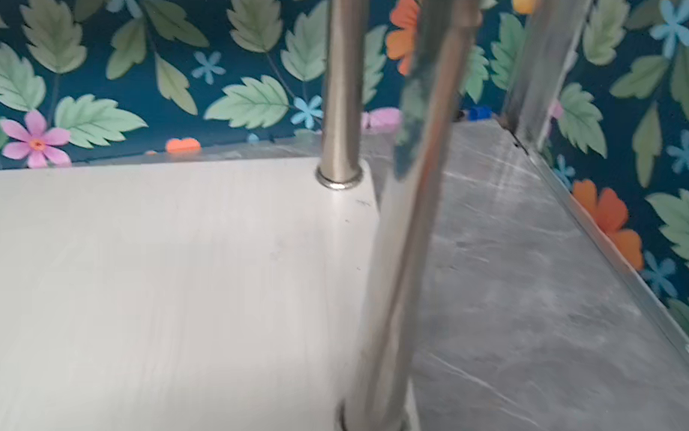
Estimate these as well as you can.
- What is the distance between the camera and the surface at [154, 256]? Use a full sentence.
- The distance from the camera to the surface at [154, 256] comes out to 27.5 centimeters.
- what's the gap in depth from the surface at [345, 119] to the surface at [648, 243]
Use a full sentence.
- Taking the surface at [345, 119] as the reference, the surface at [648, 243] is farther away by 14.6 centimeters.
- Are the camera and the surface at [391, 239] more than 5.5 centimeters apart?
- Yes
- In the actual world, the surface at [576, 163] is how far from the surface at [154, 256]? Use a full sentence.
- distance from the surface at [576, 163] to the surface at [154, 256] is roughly 39.3 centimeters
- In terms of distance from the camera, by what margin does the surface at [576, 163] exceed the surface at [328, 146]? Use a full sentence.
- From the viewpoint, the surface at [576, 163] is farther than the surface at [328, 146] by approximately 19.5 centimeters.
